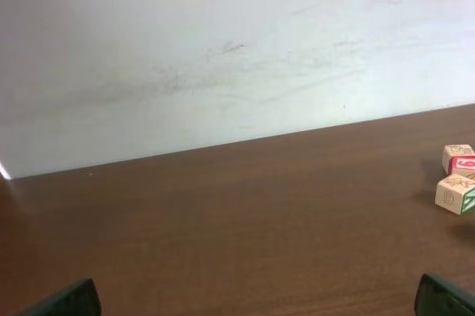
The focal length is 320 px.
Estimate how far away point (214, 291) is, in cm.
32.2
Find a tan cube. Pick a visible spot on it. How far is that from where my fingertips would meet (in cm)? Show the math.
Where the fingertips would meet: at (257, 293), depth: about 9.5 cm
Tan cube: at (459, 189), depth: about 34.8 cm
Ahead = object depth - fingertip depth = 34.8 - 9.5 = 25.3 cm
Right of the fingertips: about 21.7 cm
Down from the fingertips: about -2.3 cm
Straight-line distance = sqrt(ahead^2 + right^2 + down^2) = sqrt(25.3^2 + 21.7^2 + (-2.3)^2) = 33.4 cm
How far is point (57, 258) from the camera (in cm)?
41.0
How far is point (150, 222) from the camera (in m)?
0.447
